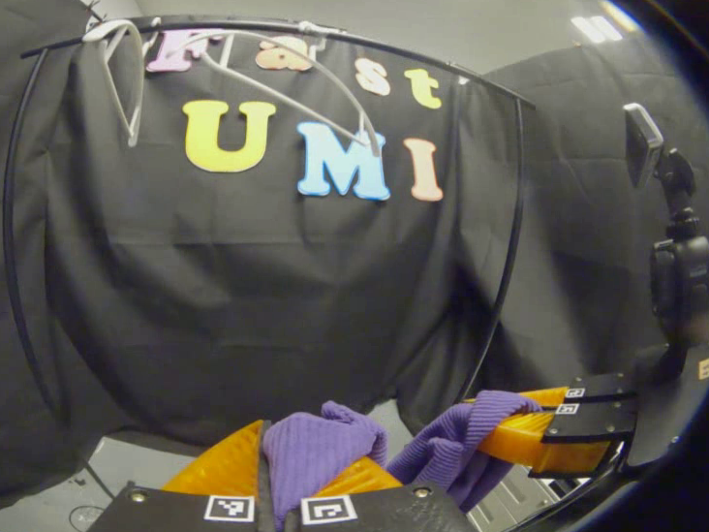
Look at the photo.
How far apart, point to point, are the rail at (285, 27) and the point at (170, 272)? Answer in m. Answer in a sentence. The distance from the rail at (285, 27) to the point at (170, 272) is 0.661 m.
Which of the point at (167, 304) and the rail at (285, 27) is at the front, depth-wise? Answer in a sentence. Between the point at (167, 304) and the rail at (285, 27), the lens is nearest to the rail at (285, 27).
How far off is the point at (421, 320) from the point at (323, 37)? Answer in m. Answer in a sentence. Measured point to point, the point at (323, 37) and the point at (421, 320) are 0.961 m apart.
So how far is the point at (257, 263) from the point at (258, 332)? Answer in m. Answer in a sentence. The 3D distance between the point at (257, 263) and the point at (258, 332) comes to 0.217 m.
